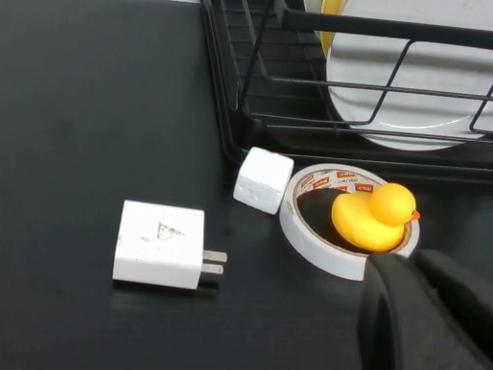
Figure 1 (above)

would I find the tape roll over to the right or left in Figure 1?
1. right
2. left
1

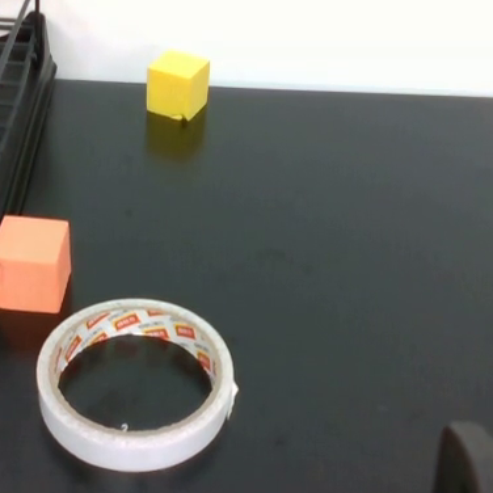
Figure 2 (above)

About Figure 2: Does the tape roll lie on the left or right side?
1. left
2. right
1

